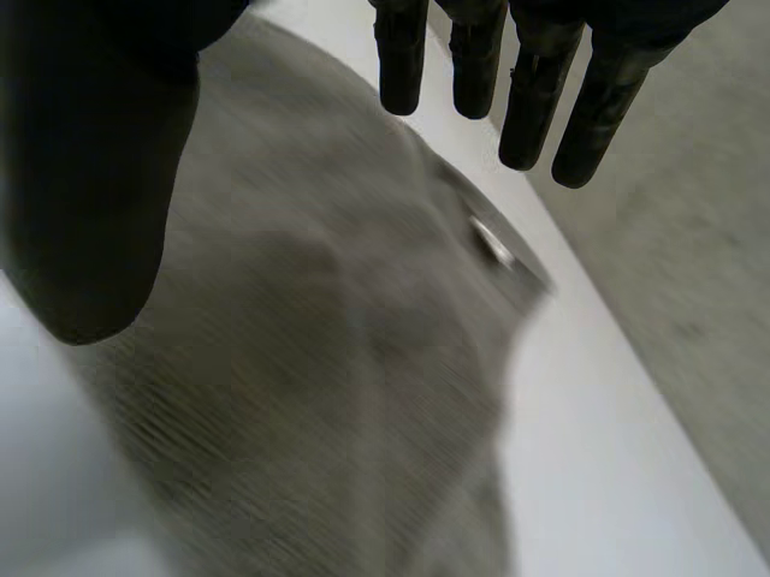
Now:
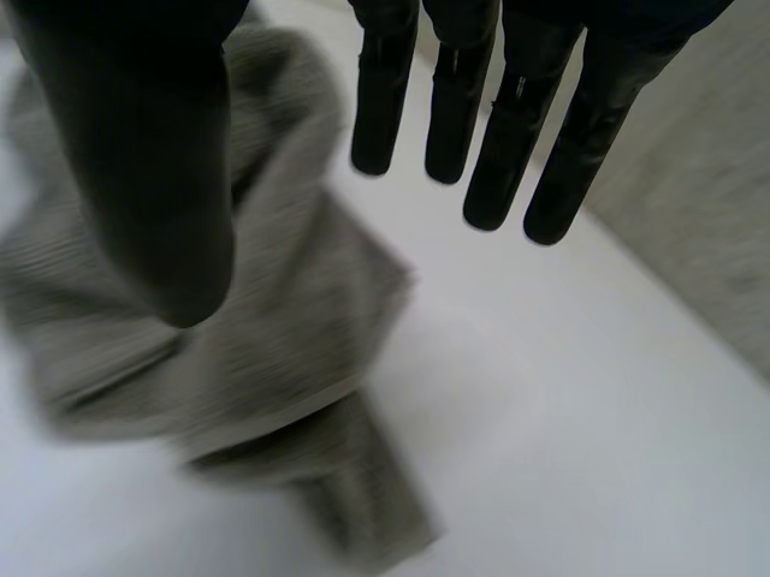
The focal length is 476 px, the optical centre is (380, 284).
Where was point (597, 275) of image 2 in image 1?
[559, 292]
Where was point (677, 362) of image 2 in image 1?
[615, 391]
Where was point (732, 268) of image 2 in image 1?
[680, 315]
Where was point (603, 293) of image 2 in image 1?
[562, 310]
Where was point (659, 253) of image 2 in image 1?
[618, 285]
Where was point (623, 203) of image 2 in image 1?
[597, 230]
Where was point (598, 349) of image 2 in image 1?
[549, 362]
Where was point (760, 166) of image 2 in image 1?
[731, 225]
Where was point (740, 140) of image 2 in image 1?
[720, 196]
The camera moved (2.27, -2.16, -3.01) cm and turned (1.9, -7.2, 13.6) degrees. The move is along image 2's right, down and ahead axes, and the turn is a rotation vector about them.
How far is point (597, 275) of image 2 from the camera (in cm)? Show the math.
Match in image 1: (559, 292)
Lens distortion: small
Corrected for the turn = (559, 292) rotated by (-1.9, 7.2, -13.6) degrees = (629, 256)
Disparity in x = 629 - 597 = 32 px
Pixels from centre = 629 - 380 = 249 px
Depth = (focal length * move right - pixels from centre * move ahead) / disparity = (476 * 2.27 - 249 * (-3.01)) / 32 = (1080.52 - (-749.49)) / 32 = 1830.01 / 32 = 57.2 cm
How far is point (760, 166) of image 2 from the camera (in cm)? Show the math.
Match in image 1: (731, 225)
Lens distortion: small
Corrected for the turn = (731, 225) rotated by (-1.9, 7.2, -13.6) degrees = (804, 139)
Disparity in x = 804 - 760 = 44 px
Pixels from centre = 804 - 380 = 424 px
Depth = (focal length * move right - pixels from centre * move ahead) / disparity = (476 * 2.27 - 424 * (-3.01)) / 44 = (1080.52 - (-1276.24)) / 44 = 2356.76 / 44 = 53.6 cm
